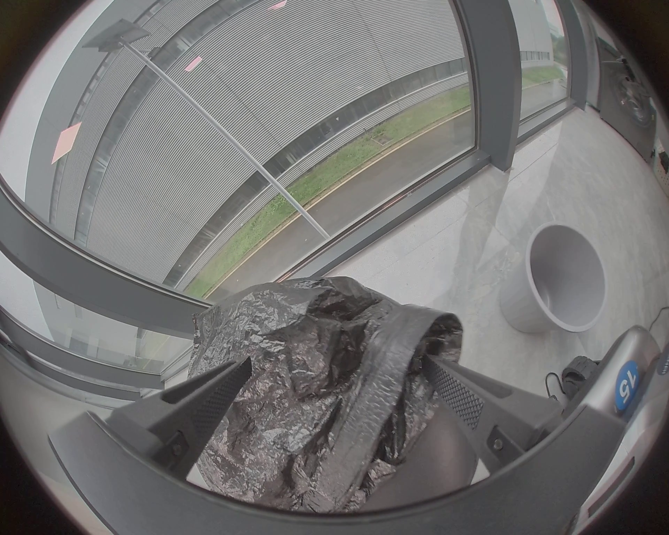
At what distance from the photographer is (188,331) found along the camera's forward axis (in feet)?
1.92

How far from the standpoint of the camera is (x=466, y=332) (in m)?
0.43

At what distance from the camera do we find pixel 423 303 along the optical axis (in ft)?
1.71

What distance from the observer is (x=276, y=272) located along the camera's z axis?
769 millimetres
